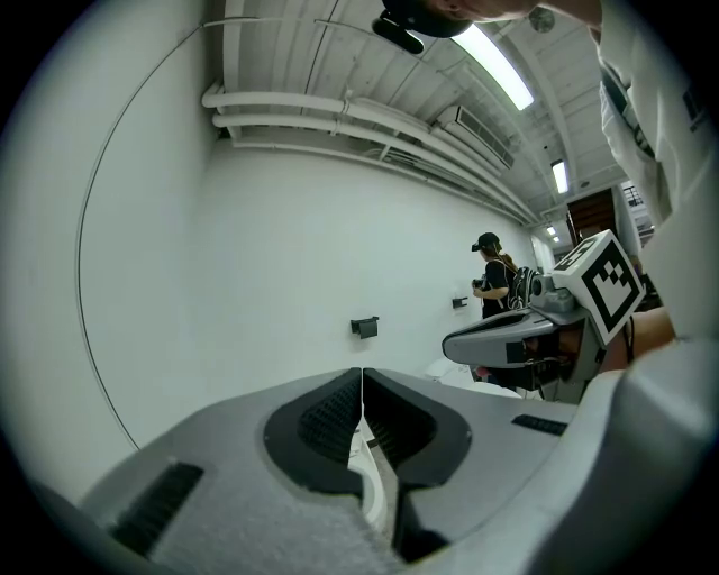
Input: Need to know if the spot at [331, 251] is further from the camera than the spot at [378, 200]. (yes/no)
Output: No.
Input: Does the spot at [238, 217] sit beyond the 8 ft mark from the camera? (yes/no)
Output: No.
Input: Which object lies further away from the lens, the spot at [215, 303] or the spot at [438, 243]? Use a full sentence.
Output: Seen from the camera, of the spot at [215, 303] and the spot at [438, 243] the further one is the spot at [438, 243].
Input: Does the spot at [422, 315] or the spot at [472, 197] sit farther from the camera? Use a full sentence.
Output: When the spot at [422, 315] and the spot at [472, 197] are compared by camera distance, the farther is the spot at [472, 197].
